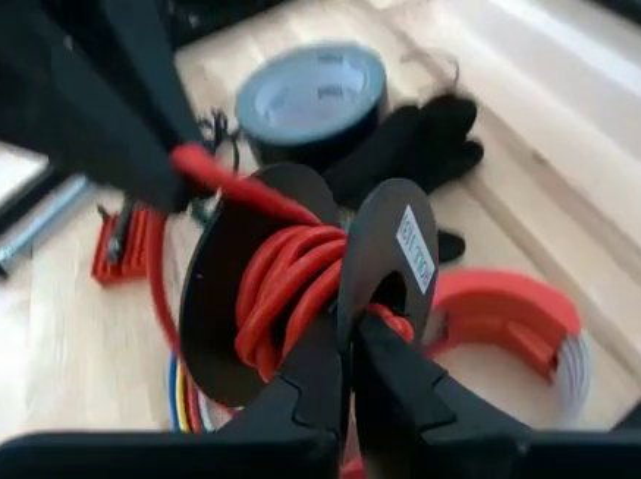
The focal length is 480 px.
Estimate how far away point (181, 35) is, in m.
0.550
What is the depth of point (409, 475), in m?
0.064
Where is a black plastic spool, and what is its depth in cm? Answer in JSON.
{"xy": [377, 277], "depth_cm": 10.7}
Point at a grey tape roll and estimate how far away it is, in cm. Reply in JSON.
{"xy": [313, 100], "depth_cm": 37.2}
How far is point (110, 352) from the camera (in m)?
0.330
